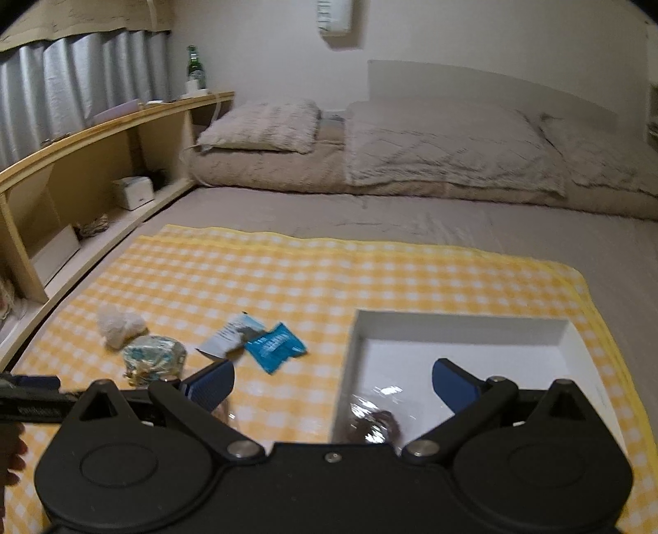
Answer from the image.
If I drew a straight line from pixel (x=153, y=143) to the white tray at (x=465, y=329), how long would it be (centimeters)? 115.0
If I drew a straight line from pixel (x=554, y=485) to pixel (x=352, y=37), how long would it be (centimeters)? 130.7
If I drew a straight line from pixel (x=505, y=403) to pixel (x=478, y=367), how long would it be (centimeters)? 32.9
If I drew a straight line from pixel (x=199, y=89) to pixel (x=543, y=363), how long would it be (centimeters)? 136.9
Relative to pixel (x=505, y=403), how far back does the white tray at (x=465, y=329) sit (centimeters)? 31.4
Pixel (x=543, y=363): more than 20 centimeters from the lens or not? yep
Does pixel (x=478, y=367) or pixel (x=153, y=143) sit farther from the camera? pixel (x=153, y=143)
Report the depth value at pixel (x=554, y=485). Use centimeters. 3.6
